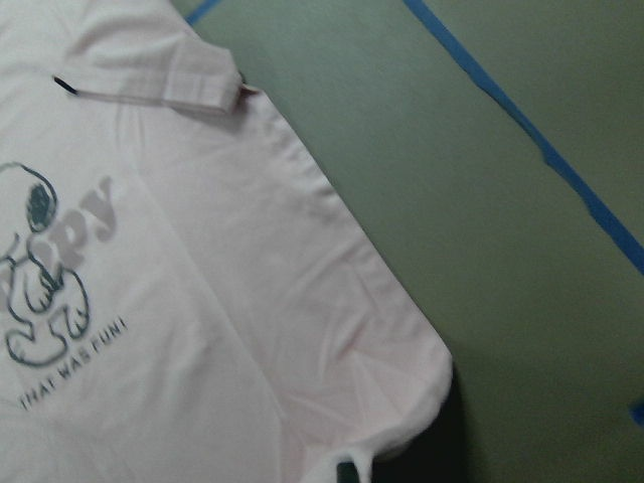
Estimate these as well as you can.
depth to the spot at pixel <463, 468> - 278 millimetres
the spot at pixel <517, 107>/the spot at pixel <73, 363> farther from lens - The spot at pixel <73, 363>
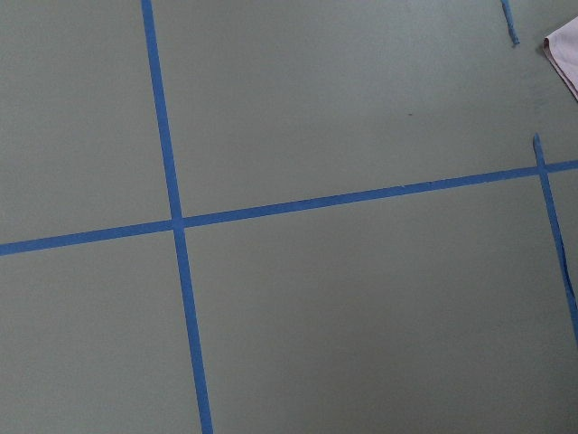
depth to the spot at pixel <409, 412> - 419 millimetres
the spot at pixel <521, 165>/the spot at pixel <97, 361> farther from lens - The spot at pixel <521, 165>
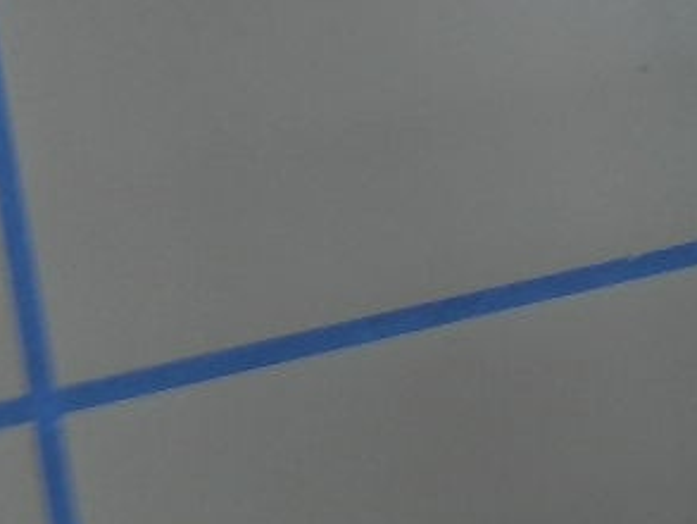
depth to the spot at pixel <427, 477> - 427 millimetres
